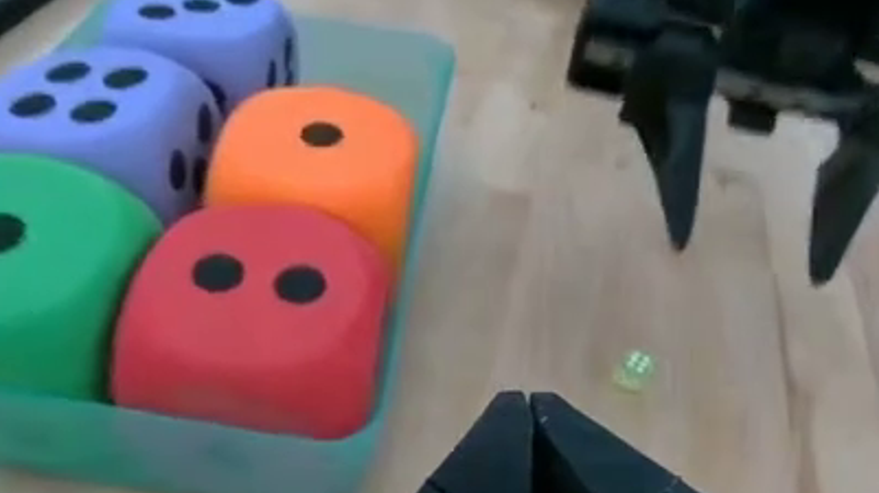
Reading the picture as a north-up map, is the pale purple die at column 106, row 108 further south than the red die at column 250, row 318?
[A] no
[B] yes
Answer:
[A] no
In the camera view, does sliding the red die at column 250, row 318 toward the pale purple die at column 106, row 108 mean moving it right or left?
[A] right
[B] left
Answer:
[B] left
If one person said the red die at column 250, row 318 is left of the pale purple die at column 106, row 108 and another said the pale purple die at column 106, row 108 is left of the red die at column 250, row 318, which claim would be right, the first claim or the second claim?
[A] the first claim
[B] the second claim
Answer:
[B] the second claim
